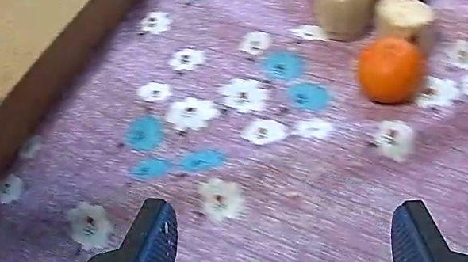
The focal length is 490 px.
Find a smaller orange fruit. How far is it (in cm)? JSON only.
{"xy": [389, 66], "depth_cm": 23.0}
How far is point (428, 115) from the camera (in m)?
0.227
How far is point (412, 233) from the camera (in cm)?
10.1
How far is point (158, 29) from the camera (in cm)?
30.5
